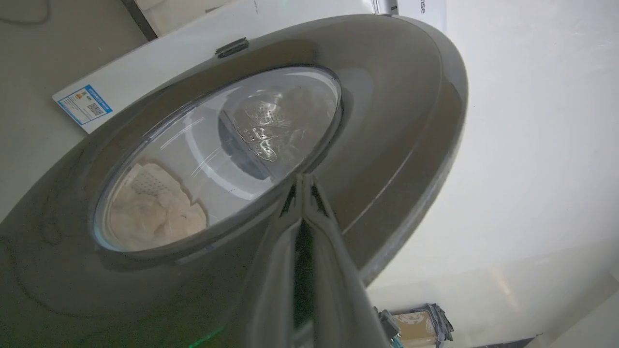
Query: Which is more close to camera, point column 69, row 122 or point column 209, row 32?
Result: Point column 209, row 32, it seems.
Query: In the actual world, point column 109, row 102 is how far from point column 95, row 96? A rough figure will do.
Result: Approximately 3 cm.
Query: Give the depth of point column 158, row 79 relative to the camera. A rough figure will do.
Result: Roughly 49 cm.
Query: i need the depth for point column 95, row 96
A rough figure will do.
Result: Roughly 52 cm from the viewpoint.
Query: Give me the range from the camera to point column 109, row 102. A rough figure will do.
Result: Depth: 52 cm.
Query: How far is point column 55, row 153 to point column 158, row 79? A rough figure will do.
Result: That's roughly 30 cm.
